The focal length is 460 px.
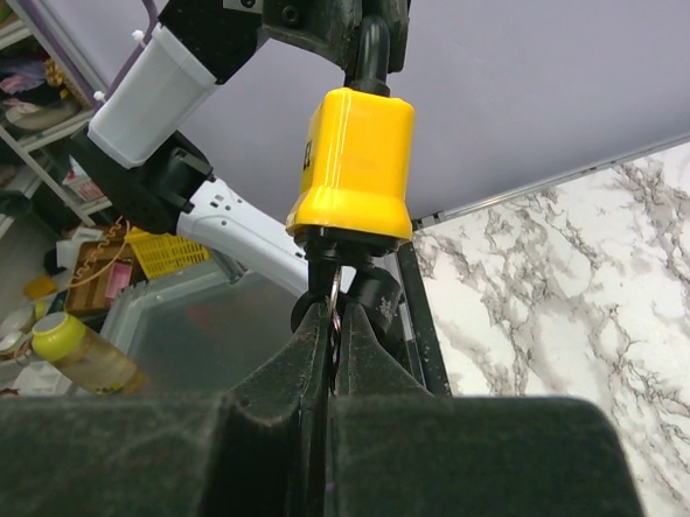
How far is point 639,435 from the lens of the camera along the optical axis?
17.31 inches

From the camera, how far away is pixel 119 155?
0.425m

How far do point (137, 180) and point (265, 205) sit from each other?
0.341 meters

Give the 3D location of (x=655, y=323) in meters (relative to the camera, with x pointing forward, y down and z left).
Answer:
(0.508, 0.075, -0.354)

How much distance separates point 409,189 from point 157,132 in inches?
18.60

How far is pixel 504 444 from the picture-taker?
0.031m

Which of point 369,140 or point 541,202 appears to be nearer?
point 369,140

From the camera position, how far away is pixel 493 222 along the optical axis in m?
0.712

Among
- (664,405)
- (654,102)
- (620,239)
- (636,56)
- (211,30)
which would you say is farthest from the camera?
(654,102)

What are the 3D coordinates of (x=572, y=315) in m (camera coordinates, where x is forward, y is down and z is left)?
(0.553, 0.070, -0.280)

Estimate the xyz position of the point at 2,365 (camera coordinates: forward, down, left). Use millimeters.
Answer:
(2000, 462, 1472)

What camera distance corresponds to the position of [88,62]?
600mm

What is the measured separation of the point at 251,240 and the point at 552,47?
19.72 inches

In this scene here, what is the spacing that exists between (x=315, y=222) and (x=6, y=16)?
7.451 feet

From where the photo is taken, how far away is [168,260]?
1900 millimetres

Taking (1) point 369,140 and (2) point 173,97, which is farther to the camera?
(2) point 173,97

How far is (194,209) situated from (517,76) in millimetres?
494

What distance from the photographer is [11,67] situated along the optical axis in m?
1.957

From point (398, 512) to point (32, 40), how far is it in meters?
2.441

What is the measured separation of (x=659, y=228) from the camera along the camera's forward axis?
23.29 inches

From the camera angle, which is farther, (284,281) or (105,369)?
(105,369)

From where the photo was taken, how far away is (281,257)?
0.494m

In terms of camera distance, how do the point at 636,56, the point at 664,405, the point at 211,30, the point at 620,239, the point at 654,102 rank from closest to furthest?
the point at 211,30 < the point at 664,405 < the point at 620,239 < the point at 636,56 < the point at 654,102
